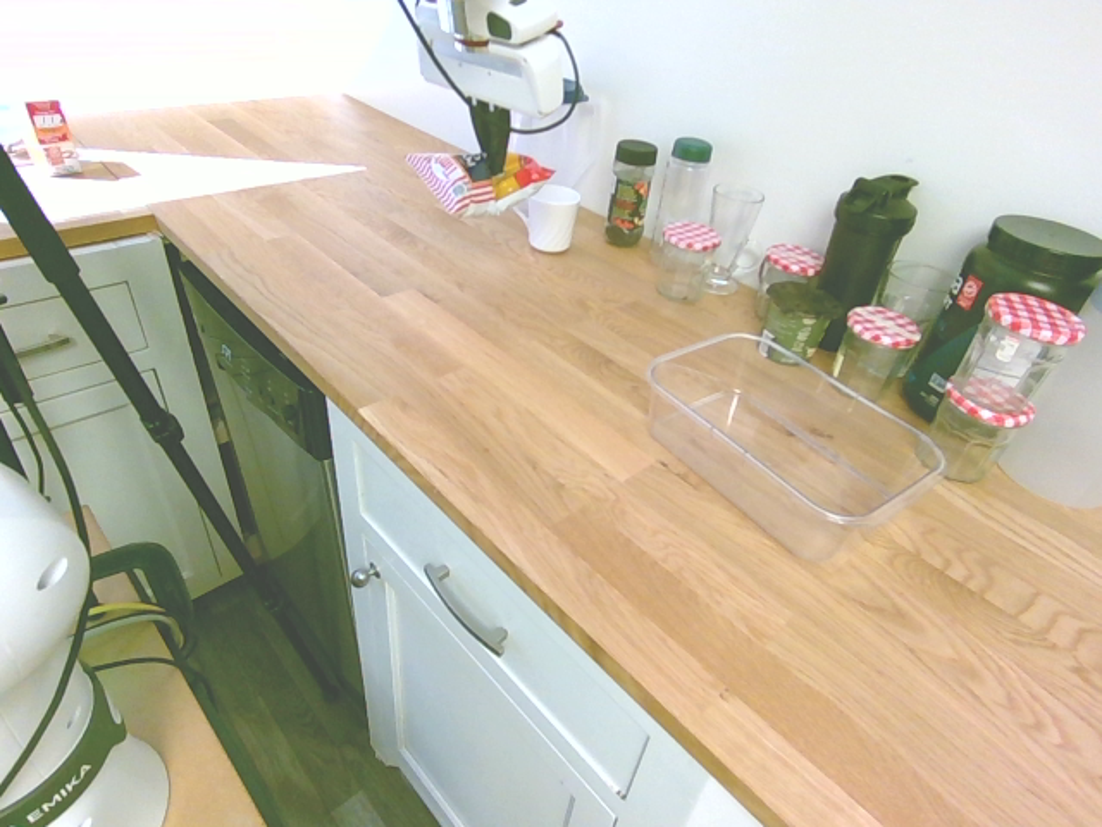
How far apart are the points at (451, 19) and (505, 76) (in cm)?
7.6
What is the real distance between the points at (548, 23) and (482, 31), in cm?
6.8
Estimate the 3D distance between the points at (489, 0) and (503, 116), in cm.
13.3
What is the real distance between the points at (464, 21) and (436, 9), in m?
0.093
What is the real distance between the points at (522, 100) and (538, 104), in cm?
2.5
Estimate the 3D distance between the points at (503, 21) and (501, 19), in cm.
0.3
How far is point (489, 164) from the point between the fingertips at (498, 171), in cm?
1.7
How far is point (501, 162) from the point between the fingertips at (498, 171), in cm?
1.8
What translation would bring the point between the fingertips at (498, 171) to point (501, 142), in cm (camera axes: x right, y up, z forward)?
0.7, 2.1, -4.1
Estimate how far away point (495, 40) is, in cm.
68.6
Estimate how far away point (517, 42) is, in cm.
67.0
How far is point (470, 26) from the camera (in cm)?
68.6
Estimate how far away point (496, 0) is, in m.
0.672
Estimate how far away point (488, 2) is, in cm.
66.9
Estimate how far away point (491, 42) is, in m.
0.696
